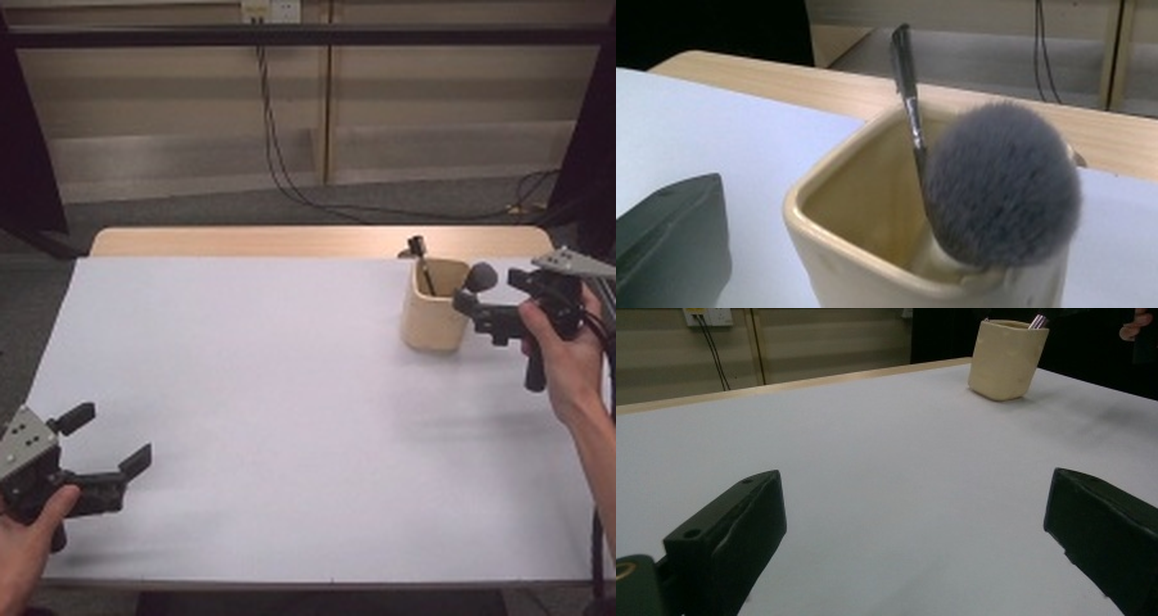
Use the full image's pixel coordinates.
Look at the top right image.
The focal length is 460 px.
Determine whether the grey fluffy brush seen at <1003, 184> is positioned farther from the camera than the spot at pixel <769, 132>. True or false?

false

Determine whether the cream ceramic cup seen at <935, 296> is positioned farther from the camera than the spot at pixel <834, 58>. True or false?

false

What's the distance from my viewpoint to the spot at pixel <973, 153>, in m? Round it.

0.09 meters

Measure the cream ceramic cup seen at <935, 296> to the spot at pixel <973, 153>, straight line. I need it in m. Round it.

0.05 meters

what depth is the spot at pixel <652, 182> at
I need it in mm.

375 millimeters

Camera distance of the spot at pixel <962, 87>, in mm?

1652 millimeters

